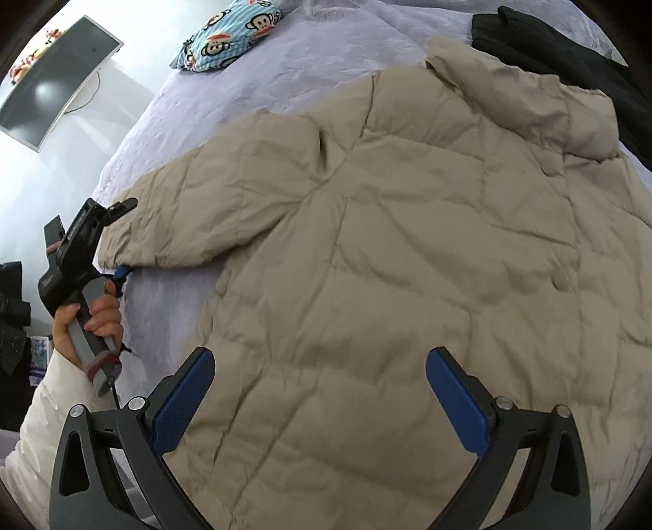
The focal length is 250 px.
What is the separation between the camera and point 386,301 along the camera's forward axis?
14.9cm

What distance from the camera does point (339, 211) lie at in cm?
17.7

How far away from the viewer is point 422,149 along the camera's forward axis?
172mm

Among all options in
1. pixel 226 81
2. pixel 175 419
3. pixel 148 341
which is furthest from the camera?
pixel 226 81

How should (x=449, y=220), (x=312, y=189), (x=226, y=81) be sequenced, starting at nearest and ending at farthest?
(x=449, y=220), (x=312, y=189), (x=226, y=81)

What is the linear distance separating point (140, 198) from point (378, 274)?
361mm

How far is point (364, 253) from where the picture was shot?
0.534 feet

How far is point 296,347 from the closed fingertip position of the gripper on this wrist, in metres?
0.036

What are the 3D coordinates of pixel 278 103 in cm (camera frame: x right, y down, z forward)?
(-5.5, -23.0, 26.9)

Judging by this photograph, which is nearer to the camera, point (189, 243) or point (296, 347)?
point (296, 347)

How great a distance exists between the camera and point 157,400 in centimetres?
6.6

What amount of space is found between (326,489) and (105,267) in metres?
0.458

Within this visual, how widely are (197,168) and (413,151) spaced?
0.227m

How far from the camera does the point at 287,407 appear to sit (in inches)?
5.85

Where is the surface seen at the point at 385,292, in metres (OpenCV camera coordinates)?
(0.040, 0.008, 0.151)

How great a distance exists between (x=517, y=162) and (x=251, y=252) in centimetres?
23.7

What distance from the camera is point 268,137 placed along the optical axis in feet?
0.655

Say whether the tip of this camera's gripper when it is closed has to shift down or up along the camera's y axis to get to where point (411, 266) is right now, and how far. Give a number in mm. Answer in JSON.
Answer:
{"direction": "up", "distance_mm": 44}

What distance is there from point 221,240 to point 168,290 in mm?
113

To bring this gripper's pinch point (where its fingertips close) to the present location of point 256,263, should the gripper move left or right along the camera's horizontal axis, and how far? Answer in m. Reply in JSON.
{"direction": "left", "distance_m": 0.050}

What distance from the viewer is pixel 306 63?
282mm

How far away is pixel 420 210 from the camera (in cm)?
16.1

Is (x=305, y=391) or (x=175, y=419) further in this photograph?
(x=305, y=391)

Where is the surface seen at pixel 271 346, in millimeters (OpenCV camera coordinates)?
(-33, 46, 167)

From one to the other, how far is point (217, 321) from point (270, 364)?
0.064 m

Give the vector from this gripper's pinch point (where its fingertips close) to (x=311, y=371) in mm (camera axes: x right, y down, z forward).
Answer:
(-6, 22, 22)

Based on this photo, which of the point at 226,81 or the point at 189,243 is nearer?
the point at 189,243
